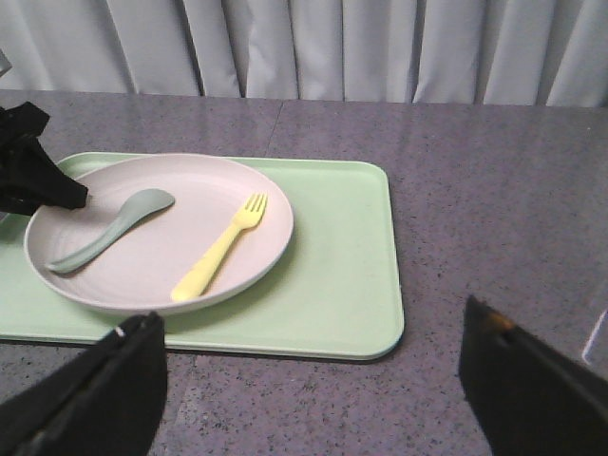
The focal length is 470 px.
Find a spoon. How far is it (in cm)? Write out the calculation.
Location: (146, 201)
Endpoints: (51, 270), (164, 191)
Span in the image = √((164 - 51)² + (270 - 191)²) = 138 px
Real span ≈ 13.6 cm
Depth = focal length · real span / span in the image = 470 · 13.6 / 138 = 46.3 cm
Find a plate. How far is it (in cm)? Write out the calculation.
Location: (131, 279)
Endpoints: (25, 234), (291, 234)
Span in the image = 291 - 25 = 266 px
Real span ≈ 22.3 cm
Depth = focal length · real span / span in the image = 470 · 22.3 / 266 = 39.4 cm
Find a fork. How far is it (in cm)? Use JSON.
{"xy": [193, 284], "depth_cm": 38.6}
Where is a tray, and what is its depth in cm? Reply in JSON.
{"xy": [328, 301], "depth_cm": 38.0}
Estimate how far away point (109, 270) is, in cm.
41.3
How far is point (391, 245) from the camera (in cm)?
42.4
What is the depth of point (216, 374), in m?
0.330
